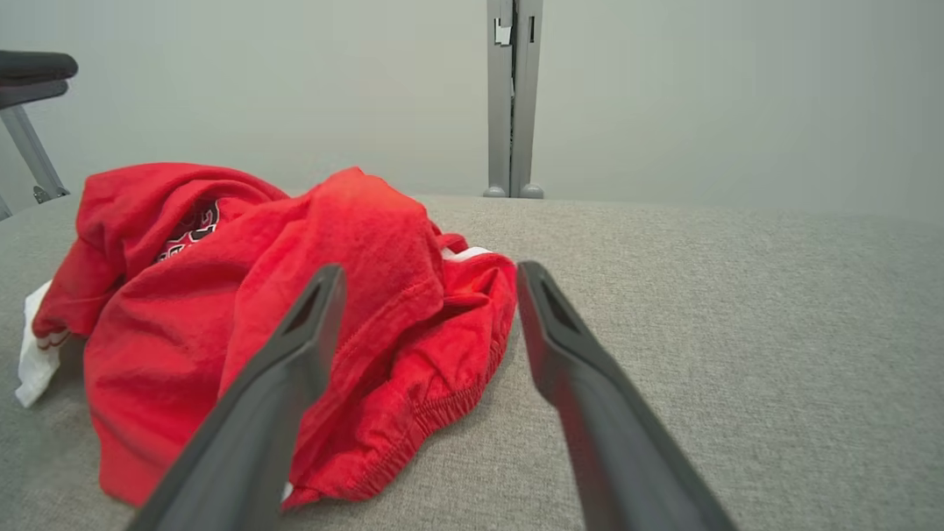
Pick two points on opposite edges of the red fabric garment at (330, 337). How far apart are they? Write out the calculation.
Physical size ~ 24.3 cm
Edges: (33, 332), (505, 340)
Size in the image = sqrt((505 - 33)**2 + (340 - 332)**2) = 472 px
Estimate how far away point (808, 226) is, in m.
0.32
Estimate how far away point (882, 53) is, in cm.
42.6
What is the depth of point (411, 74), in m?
0.61
